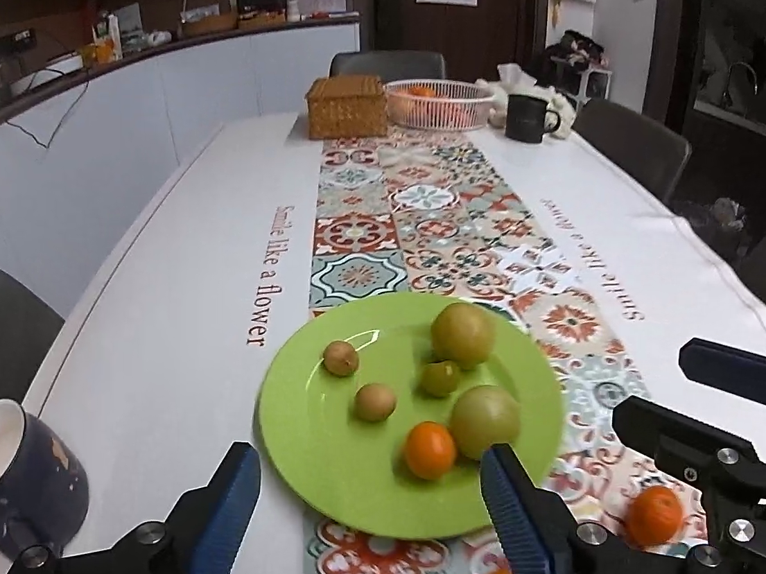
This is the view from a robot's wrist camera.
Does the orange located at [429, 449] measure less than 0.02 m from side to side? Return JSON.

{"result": false}

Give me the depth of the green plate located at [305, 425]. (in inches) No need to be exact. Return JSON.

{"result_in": 11}

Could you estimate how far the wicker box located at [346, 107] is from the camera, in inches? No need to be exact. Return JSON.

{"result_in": 29}

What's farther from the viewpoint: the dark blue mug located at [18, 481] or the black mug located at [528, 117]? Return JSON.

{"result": "black mug"}

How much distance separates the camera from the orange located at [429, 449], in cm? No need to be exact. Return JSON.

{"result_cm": 25}

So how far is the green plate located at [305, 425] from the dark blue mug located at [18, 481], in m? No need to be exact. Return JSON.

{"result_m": 0.20}

